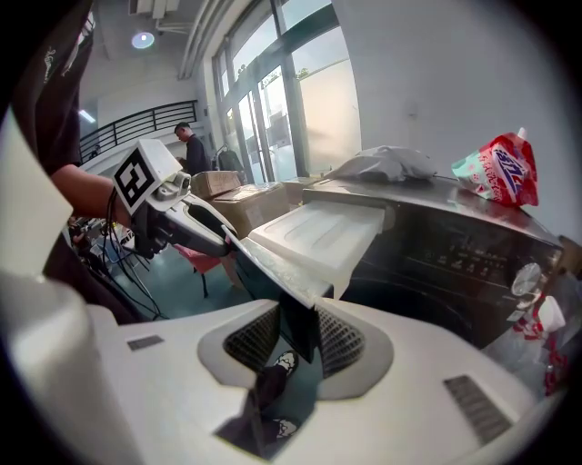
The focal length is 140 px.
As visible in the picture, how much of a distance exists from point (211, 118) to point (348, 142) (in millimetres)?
3567

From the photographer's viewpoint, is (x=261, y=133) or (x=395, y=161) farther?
(x=261, y=133)

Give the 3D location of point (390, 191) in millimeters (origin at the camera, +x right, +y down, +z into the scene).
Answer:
(188, -81, 240)

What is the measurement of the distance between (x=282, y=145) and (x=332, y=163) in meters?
0.876

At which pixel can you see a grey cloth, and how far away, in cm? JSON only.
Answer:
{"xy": [381, 164], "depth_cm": 30.7}

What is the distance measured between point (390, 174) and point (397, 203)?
0.172 meters

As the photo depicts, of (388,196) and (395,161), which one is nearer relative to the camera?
(388,196)

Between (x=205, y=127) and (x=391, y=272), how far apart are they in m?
4.753

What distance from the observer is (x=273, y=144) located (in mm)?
1970

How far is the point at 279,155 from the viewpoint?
1.989 m

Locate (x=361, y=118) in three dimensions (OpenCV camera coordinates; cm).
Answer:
(47.5, -83.8, 79.0)

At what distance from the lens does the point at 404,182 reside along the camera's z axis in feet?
1.023

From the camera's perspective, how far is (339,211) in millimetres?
259

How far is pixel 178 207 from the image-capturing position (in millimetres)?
151

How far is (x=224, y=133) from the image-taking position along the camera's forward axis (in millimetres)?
2900

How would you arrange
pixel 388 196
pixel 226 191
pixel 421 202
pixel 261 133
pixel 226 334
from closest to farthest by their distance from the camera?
pixel 226 334
pixel 421 202
pixel 388 196
pixel 226 191
pixel 261 133

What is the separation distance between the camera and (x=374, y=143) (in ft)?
2.702

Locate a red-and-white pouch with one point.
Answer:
(499, 172)

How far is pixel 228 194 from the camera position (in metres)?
0.719
